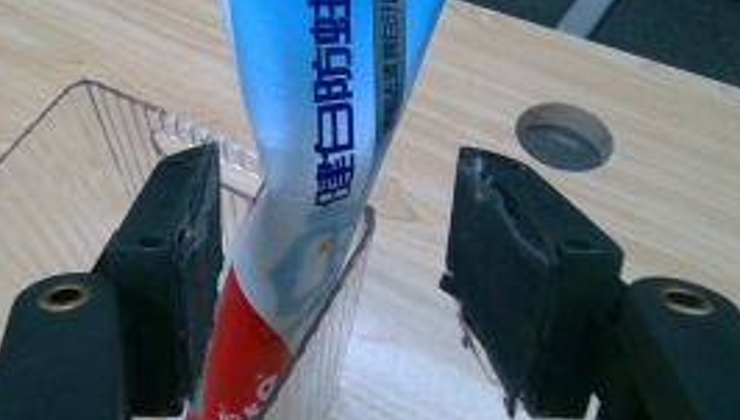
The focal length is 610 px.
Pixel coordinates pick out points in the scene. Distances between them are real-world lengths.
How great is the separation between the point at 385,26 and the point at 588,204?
221 mm

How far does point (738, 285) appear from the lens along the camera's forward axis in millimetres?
291

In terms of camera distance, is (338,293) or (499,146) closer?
(338,293)

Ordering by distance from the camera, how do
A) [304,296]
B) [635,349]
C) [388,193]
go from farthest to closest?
1. [388,193]
2. [304,296]
3. [635,349]

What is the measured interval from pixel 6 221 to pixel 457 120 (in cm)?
23.6

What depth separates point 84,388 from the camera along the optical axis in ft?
0.18

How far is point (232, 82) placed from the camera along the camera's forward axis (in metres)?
0.35

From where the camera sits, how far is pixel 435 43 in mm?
378

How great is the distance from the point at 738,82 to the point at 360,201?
145.4cm

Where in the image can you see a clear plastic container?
[20, 246]

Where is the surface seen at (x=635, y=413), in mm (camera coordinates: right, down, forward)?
(29, 22, 73)

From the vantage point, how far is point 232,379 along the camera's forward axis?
14.0 cm

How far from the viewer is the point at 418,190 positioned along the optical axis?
311 millimetres

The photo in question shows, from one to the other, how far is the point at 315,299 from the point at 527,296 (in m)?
0.07

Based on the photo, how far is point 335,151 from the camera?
0.386ft

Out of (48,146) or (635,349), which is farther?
(48,146)

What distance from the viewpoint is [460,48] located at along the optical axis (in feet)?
1.23

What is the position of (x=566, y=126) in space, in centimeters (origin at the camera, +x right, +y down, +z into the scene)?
(10.5, -4.6, 34.4)
